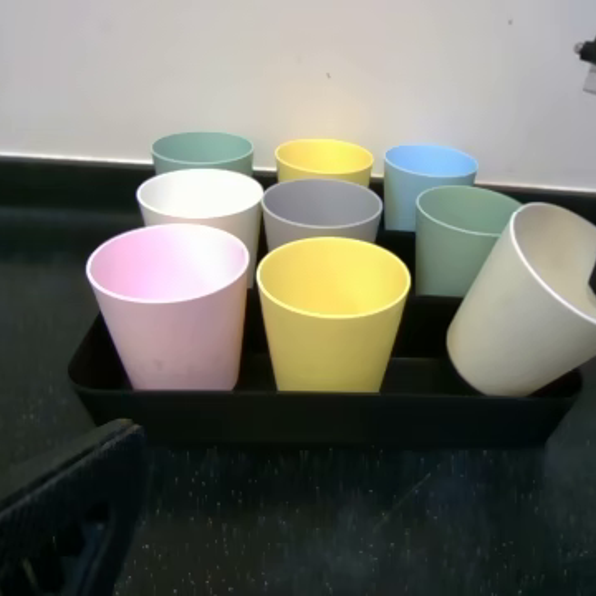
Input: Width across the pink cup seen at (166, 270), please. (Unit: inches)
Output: Approx. 2.5 in
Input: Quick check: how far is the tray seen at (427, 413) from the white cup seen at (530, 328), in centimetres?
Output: Approx. 6.8 cm
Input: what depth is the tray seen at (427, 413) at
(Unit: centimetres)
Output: Approx. 27.0 cm
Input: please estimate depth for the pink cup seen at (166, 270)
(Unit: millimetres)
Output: Approx. 287 mm
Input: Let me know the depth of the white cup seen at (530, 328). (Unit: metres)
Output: Approx. 0.240 m
